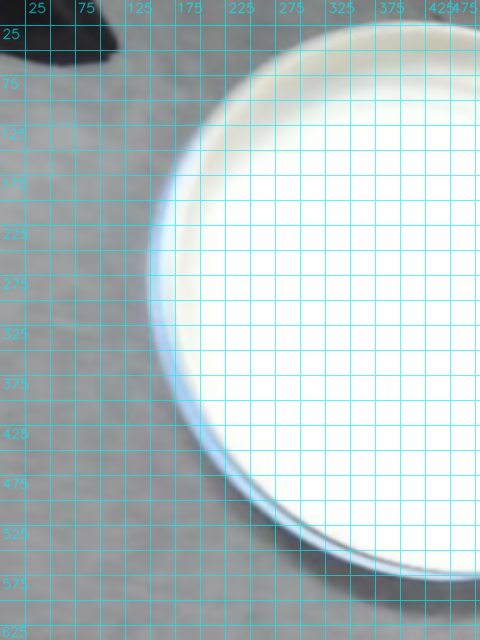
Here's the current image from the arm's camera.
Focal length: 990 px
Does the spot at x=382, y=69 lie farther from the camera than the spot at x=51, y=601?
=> Yes
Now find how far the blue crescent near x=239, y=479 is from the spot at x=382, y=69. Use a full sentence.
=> From the spot at x=382, y=69 to the blue crescent near x=239, y=479 it is 7.0in.
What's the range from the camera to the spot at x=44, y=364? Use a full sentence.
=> The depth of the spot at x=44, y=364 is 13.4in.
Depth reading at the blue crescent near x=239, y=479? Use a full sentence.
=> The range from the camera to the blue crescent near x=239, y=479 is 12.8in.
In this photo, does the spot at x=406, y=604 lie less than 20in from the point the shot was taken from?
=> Yes
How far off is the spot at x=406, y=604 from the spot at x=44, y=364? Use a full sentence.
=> The distance from the spot at x=44, y=364 to the spot at x=406, y=604 is 6.0in.
